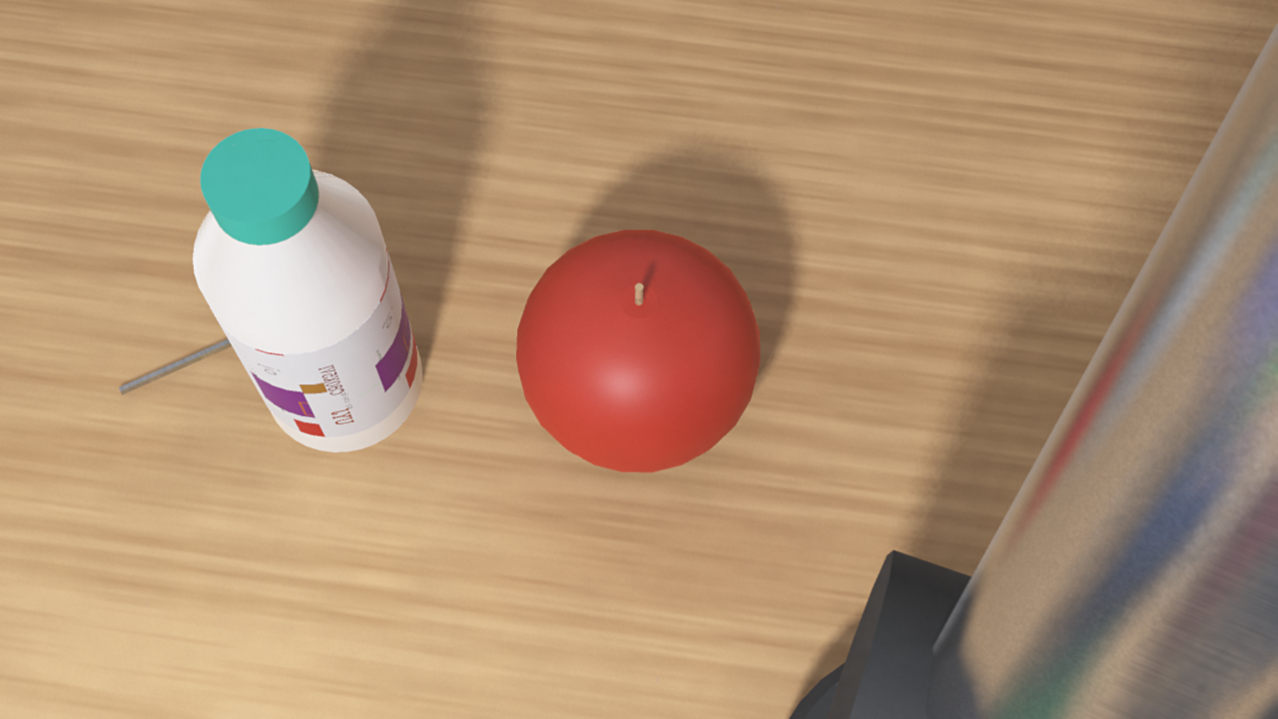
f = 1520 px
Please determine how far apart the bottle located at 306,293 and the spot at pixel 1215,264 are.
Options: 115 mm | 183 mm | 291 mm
291 mm

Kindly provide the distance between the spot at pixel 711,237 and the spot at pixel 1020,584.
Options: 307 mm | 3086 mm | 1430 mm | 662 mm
307 mm

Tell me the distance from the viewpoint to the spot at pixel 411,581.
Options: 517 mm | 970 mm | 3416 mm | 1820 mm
517 mm

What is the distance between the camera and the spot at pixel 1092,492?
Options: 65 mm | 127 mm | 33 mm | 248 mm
248 mm

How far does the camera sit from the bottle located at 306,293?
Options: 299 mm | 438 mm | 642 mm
438 mm

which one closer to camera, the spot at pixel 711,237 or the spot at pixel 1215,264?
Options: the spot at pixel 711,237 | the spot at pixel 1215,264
the spot at pixel 1215,264

